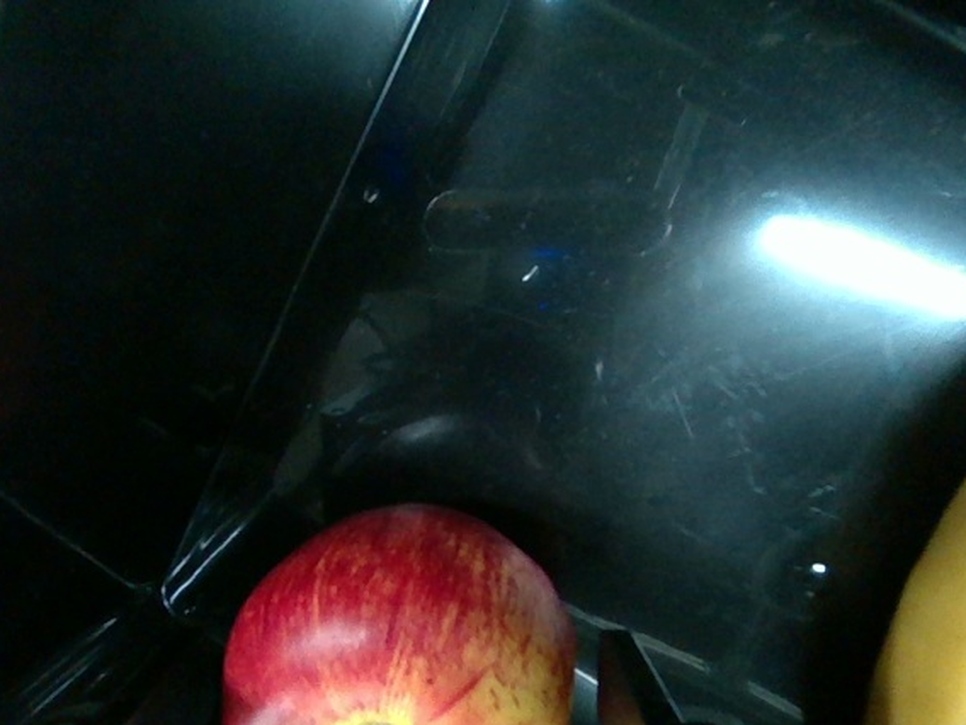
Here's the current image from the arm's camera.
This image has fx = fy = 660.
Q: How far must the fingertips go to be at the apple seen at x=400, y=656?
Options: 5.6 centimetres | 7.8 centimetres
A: 5.6 centimetres
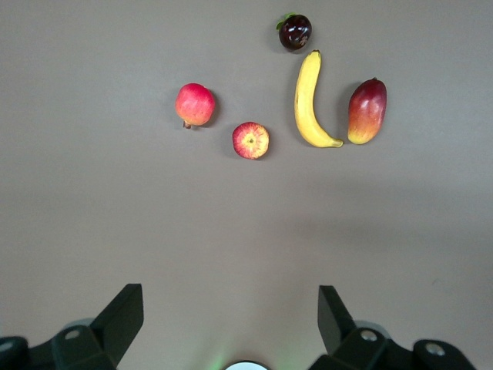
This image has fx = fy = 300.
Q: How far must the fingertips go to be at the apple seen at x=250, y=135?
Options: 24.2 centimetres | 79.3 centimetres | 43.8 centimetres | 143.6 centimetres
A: 43.8 centimetres
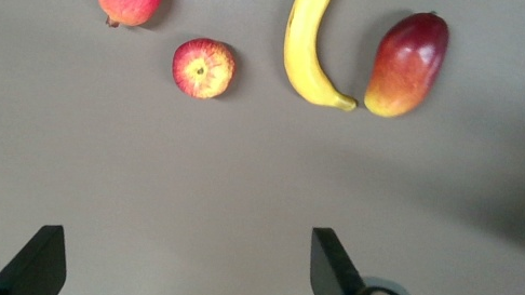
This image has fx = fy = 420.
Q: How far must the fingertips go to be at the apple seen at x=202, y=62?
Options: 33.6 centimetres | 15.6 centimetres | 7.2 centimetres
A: 33.6 centimetres
